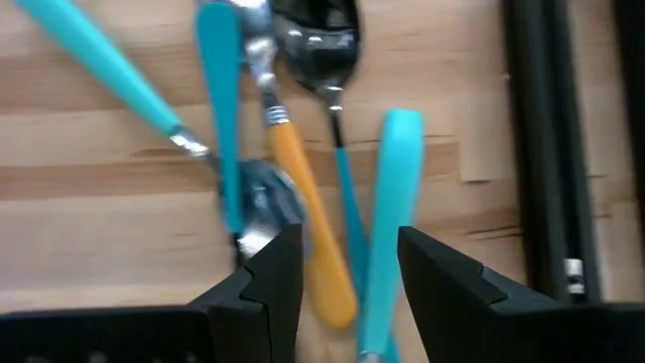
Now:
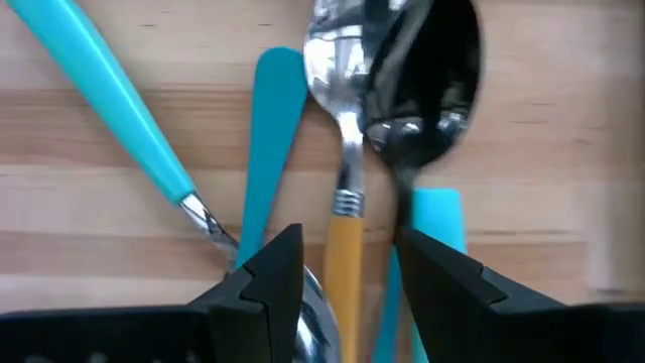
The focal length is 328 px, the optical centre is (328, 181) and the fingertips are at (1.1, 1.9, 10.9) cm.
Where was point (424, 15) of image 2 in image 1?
out of view
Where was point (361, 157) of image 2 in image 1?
[277, 86]
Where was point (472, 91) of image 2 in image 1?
[354, 16]
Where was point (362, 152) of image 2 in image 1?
[277, 83]
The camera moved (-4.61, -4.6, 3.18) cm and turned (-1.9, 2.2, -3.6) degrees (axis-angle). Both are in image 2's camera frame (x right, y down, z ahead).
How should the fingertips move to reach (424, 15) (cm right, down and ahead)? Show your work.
Match in image 1: out of view, so can't triangulate
Depth by eye ≈ 12.5 cm
Right of the camera = (x - centre x) × depth / focal length = (424 - 328) × 12.5 / 328 = 3.7 cm
Down from the camera = (y - centre y) × depth / focal length = (15 - 181) × 12.5 / 328 = -6.3 cm
Offset = (right, down, depth) - fingertips = (3.7, -6.3, 12.5) - (1.1, 1.9, 10.9) = (2.6, -8.2, 1.6) cm
If I closed now, would that point be between the fingertips? no
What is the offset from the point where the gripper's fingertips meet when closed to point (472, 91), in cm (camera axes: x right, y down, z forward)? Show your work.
Match in image 1: (354, 16)
Lens distortion: small
Corrected for the turn = (354, 16) rotated by (1.9, -2.2, 3.6) degrees = (352, 4)
Disparity in x = 352 - 472 = -120 px
Pixels from centre = 352 - 328 = 24 px
Depth = (focal length × move right - pixels from centre × move ahead) / disparity = (328 × (-4.61) - 24 × 3.18) / (-120) = (-1512.08 - 76.32) / (-120) = -1588.4 / (-120) = 13.2 cm
Right of the camera = (x - centre x) × depth / focal length = (472 - 328) × 13.2 / 328 = 5.8 cm
Down from the camera = (y - centre y) × depth / focal length = (91 - 181) × 13.2 / 328 = -3.6 cm
Offset = (right, down, depth) - fingertips = (5.8, -3.6, 13.2) - (1.1, 1.9, 10.9) = (4.7, -5.5, 2.3) cm
If I closed now, would that point be between the fingertips? no
